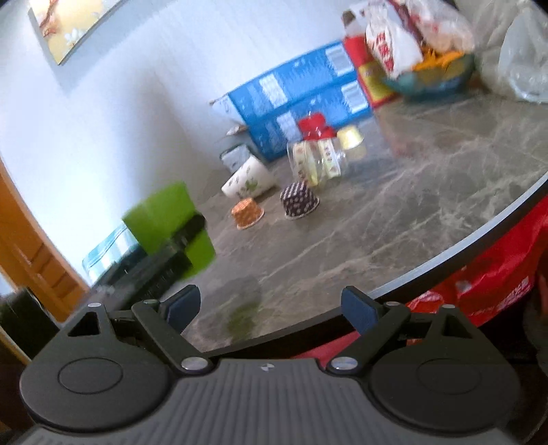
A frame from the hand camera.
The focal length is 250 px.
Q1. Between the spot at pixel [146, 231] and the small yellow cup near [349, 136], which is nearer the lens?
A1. Pretty sure it's the spot at pixel [146, 231].

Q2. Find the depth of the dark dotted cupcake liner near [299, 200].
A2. 0.299 metres or so.

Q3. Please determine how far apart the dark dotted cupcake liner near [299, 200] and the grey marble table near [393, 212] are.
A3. The distance is about 0.117 metres.

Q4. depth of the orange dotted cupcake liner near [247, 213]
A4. The orange dotted cupcake liner near [247, 213] sits about 0.359 metres away.

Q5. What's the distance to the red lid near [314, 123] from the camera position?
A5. It's 0.474 metres away.

